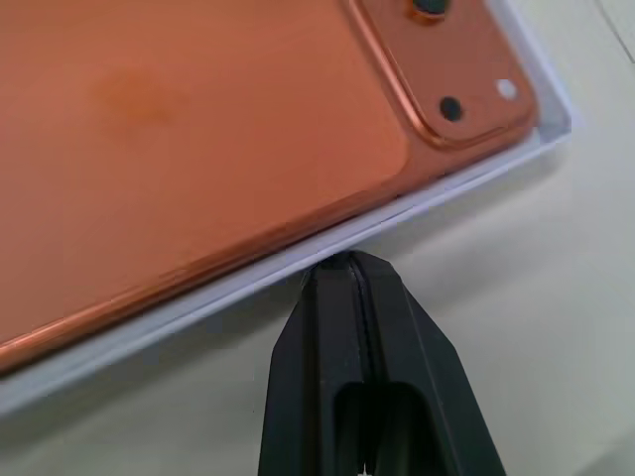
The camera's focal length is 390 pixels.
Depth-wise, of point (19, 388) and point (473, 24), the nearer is point (19, 388).
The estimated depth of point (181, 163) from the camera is 7.9 centimetres.
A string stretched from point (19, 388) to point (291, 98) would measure 7.7 centimetres.
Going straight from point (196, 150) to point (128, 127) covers 1.4 centimetres.
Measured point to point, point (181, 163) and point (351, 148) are 3.7 centimetres apart.
